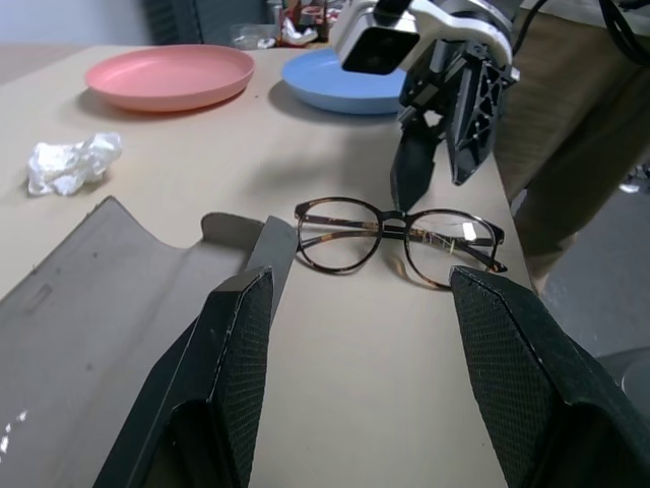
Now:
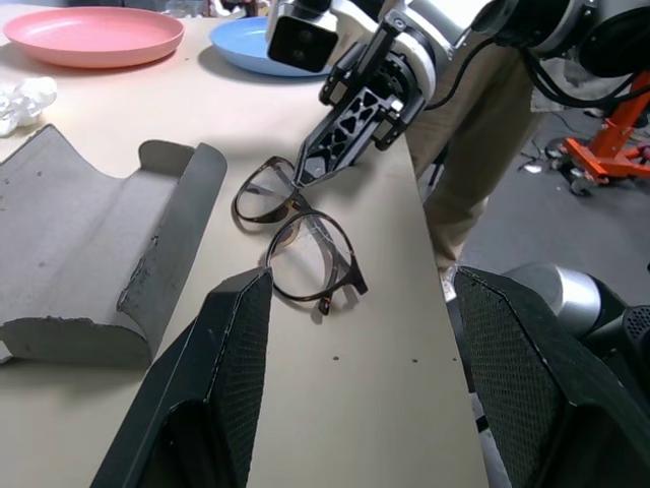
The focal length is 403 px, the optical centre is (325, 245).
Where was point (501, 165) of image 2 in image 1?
[598, 194]
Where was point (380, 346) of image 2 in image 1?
out of view
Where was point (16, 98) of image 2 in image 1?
[85, 154]
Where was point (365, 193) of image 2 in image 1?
hidden
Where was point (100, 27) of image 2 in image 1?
[173, 66]
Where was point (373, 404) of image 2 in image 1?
out of view
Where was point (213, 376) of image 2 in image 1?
on the gripper
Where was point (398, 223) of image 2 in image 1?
hidden
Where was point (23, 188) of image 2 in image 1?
[77, 273]
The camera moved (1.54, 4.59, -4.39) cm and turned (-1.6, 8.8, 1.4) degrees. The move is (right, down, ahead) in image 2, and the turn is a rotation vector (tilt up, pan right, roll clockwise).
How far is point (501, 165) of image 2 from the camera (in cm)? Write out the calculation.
Match in image 1: (598, 194)
Lens distortion: small
Corrected for the turn = (598, 194) rotated by (1.6, -8.8, -1.4) degrees = (515, 182)
Shift in y = 182 − 165 = 17 px
Pixels from centre = 182 − 245 = -63 px
Depth = (focal length × move down − pixels from centre × move ahead) ÷ shift = (403 × 4.59 − (-63) × (-4.39)) ÷ 17 = (1849.77 − 276.57) ÷ 17 = 1573.2 ÷ 17 = 92.5 cm
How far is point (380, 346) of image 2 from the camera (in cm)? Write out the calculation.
Match in image 1: out of view, so can't triangulate
Depth by eye ≈ 18.6 cm
